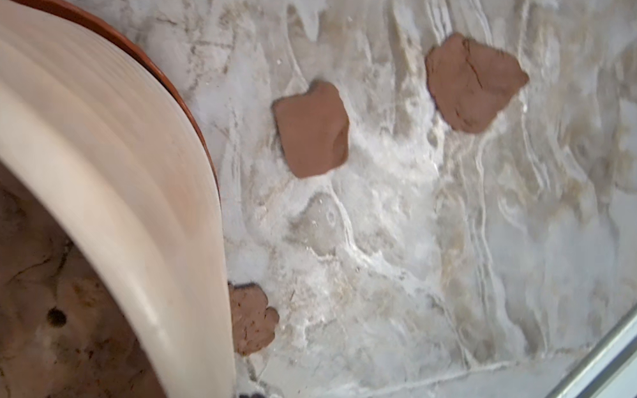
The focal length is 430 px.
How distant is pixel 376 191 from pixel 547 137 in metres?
0.093

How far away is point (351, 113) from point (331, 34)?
40 millimetres

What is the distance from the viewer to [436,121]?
0.812 ft

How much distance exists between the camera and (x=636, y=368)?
1.045ft

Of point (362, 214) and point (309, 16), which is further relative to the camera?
point (362, 214)

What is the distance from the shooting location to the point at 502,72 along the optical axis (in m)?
0.246

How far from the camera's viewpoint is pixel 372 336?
0.276 meters

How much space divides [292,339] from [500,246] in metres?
0.128

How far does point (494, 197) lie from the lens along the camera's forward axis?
266 millimetres

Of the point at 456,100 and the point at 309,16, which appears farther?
the point at 456,100

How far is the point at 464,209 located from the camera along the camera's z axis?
265mm

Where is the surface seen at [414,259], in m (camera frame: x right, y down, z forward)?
(0.051, 0.032, 0.267)

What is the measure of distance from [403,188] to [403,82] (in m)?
0.054

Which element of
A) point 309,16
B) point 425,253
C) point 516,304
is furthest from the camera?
point 516,304

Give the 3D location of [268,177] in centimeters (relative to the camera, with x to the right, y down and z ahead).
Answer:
(-2.9, -1.1, 23.6)

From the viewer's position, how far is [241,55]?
0.706 ft

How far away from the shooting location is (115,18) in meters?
0.195

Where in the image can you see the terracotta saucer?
[76,15]
